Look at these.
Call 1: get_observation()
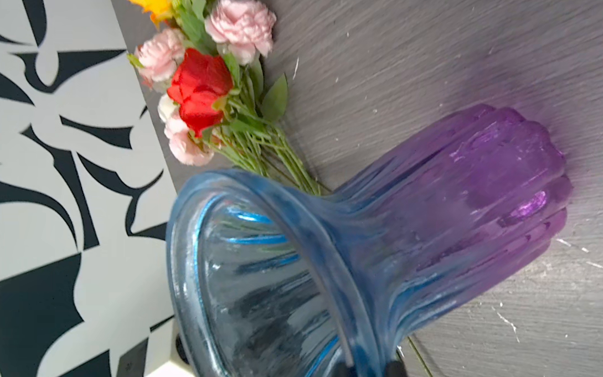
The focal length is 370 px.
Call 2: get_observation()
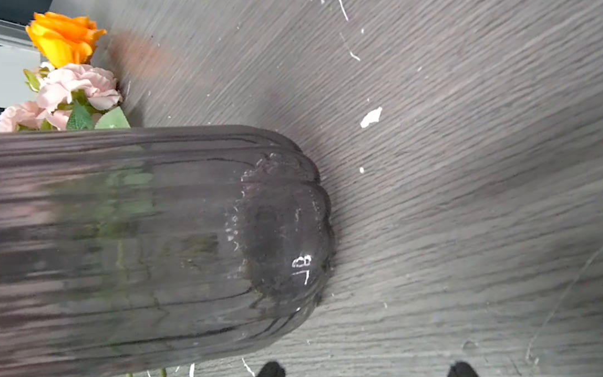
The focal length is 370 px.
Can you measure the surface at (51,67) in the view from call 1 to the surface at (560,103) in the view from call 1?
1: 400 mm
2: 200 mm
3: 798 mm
3
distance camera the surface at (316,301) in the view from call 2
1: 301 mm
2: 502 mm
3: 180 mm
3
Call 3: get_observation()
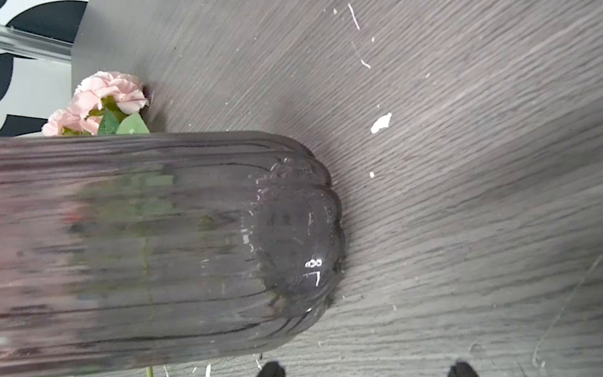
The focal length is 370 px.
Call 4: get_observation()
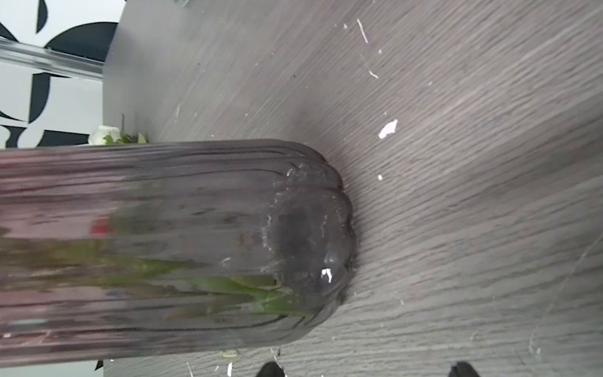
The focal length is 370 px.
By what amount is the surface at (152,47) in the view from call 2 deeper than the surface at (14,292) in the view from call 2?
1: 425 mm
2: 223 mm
2
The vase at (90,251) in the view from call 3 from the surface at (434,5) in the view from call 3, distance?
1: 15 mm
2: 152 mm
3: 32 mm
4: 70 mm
2
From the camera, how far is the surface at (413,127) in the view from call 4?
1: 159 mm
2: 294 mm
1
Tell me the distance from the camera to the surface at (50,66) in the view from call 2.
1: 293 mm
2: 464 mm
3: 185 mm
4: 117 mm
2
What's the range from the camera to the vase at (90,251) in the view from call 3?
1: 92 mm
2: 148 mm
2
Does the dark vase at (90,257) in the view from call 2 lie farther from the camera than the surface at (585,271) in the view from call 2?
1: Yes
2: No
1
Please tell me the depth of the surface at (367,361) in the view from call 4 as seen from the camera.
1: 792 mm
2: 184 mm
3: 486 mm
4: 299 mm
2
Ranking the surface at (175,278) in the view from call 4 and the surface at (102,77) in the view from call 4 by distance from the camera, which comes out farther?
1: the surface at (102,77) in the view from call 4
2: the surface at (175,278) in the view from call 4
1
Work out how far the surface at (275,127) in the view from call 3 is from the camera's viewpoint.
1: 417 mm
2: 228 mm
2
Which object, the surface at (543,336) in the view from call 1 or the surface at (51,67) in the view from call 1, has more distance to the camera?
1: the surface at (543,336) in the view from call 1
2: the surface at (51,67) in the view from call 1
2
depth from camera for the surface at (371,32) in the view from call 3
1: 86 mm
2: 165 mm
2
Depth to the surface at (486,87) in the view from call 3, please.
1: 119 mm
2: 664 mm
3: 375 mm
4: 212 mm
1
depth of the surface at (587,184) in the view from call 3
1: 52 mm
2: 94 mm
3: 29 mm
2
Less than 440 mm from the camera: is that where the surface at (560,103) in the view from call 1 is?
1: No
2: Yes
2
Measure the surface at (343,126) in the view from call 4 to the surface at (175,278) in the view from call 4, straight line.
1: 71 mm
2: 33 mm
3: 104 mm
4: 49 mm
3
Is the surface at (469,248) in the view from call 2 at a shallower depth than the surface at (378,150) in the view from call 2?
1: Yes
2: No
1
